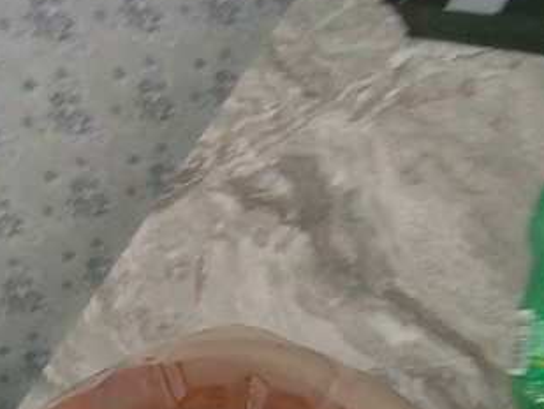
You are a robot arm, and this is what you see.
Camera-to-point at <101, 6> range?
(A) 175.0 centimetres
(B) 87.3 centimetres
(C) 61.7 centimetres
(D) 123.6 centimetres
(C) 61.7 centimetres
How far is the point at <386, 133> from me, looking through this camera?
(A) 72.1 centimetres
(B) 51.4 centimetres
(B) 51.4 centimetres
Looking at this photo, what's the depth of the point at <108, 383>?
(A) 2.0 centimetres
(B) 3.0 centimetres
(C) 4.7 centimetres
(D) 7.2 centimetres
(D) 7.2 centimetres
